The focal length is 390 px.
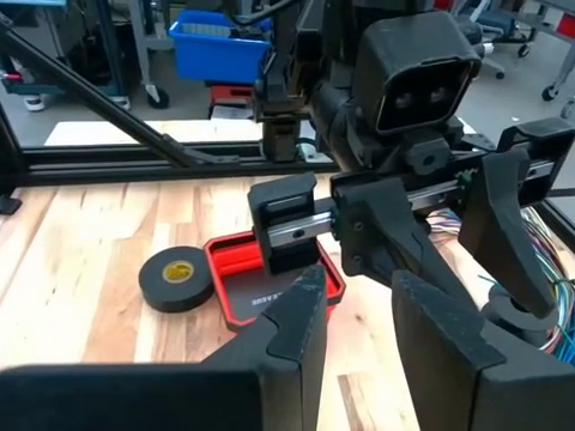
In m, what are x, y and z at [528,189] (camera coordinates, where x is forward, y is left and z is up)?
(0.229, -0.151, 0.016)

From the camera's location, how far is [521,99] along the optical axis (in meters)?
2.856

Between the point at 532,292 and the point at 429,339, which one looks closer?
the point at 429,339

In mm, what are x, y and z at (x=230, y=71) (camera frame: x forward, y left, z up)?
(1839, 259, 672)

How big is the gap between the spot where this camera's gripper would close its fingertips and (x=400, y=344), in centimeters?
2.1

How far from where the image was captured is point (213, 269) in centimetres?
37.7

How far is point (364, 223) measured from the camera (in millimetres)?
183

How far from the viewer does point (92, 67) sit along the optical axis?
2.335 meters

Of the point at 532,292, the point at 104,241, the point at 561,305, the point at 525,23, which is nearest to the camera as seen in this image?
the point at 532,292

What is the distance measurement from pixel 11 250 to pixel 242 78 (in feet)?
5.121

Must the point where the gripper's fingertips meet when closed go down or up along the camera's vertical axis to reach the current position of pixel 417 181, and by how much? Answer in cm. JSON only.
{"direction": "up", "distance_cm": 3.7}

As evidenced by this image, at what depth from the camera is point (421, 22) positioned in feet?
0.574

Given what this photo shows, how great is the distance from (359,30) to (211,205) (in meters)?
0.358

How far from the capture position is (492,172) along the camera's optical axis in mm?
180

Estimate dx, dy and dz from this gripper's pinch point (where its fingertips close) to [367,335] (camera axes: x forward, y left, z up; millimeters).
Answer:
(274, -59, -102)

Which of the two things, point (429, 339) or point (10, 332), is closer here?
point (429, 339)

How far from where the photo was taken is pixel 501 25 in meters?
3.106

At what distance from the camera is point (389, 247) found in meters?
0.184

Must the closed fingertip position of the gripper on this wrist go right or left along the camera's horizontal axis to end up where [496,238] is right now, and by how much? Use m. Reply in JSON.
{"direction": "right", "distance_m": 0.078}

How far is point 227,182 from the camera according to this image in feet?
1.886

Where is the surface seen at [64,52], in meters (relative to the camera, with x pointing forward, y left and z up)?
(2.222, 1.205, 0.888)

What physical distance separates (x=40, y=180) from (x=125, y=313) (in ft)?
0.869

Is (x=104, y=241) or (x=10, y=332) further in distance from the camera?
(x=104, y=241)

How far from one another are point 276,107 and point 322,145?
225 mm

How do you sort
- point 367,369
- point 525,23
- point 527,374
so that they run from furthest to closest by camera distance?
point 525,23
point 367,369
point 527,374

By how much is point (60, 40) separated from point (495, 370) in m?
2.645

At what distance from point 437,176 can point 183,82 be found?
8.705ft
